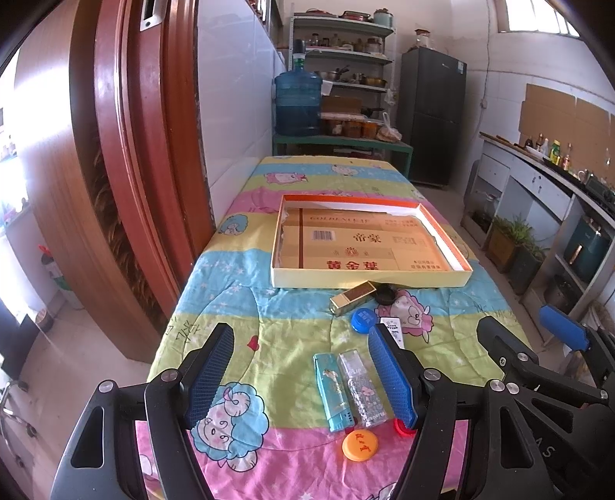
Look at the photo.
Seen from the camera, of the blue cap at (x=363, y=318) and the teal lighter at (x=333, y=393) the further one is the blue cap.
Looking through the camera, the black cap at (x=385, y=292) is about 29.2 cm away.
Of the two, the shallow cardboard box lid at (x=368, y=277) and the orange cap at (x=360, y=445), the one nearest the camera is the orange cap.
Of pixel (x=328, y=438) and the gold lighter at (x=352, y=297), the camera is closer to pixel (x=328, y=438).
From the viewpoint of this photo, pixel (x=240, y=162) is 57.6 cm away.
